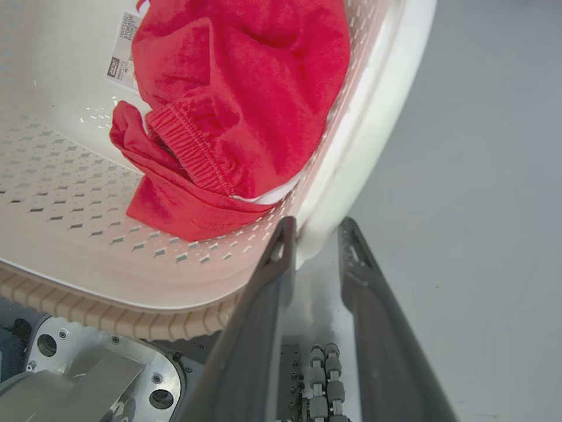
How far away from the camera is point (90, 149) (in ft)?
0.915

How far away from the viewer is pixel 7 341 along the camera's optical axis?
405 mm

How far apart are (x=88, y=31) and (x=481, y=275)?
1.748 ft

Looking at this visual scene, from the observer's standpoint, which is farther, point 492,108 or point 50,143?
point 492,108

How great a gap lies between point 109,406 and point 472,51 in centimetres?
60.7

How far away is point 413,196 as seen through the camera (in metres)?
0.374

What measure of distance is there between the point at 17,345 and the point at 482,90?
721 millimetres

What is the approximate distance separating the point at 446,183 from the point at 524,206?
0.365 ft

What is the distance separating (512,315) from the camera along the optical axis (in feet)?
1.208

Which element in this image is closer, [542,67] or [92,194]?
[92,194]

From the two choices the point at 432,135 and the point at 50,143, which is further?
the point at 432,135

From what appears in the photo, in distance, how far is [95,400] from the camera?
328mm

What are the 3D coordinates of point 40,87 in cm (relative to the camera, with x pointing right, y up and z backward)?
(-22.3, 11.5, -28.1)

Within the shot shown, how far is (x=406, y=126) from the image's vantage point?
1.206ft

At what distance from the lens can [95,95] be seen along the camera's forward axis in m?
0.281

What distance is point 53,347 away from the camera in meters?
0.409

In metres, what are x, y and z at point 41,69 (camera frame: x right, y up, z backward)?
(-0.221, 0.131, -0.279)

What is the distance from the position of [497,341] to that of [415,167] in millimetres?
275

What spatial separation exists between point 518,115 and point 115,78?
472 mm

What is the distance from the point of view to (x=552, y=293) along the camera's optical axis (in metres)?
0.357

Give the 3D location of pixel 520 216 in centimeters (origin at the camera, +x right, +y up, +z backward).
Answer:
(32.4, -0.8, -35.6)
